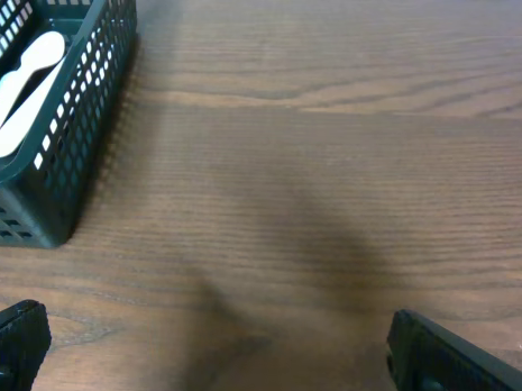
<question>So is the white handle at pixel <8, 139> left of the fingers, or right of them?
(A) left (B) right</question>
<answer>A</answer>
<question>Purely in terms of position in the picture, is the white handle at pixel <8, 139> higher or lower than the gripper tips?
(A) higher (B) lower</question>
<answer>A</answer>
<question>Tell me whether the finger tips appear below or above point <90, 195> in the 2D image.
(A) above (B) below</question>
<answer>B</answer>
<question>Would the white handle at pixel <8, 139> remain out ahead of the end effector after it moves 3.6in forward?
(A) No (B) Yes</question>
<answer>B</answer>
